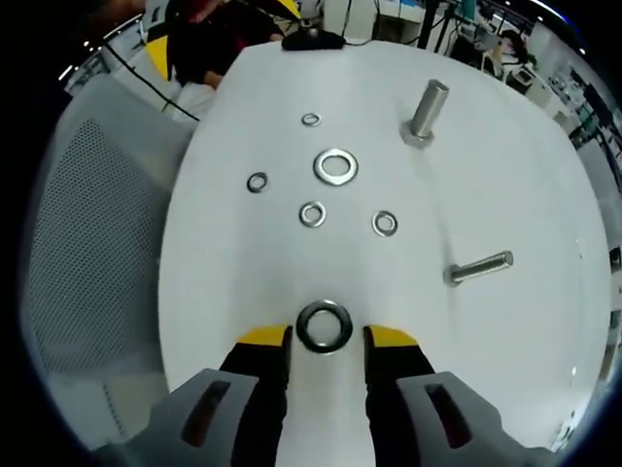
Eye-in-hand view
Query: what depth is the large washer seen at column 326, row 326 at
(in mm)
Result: 123 mm
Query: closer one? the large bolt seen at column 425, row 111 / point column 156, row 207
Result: the large bolt seen at column 425, row 111
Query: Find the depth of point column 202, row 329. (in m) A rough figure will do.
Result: 0.12 m
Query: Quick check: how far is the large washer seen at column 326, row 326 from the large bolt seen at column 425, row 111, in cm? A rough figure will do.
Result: 18 cm
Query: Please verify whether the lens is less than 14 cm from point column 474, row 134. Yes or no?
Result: no
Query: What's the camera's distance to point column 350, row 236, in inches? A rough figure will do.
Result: 6 in
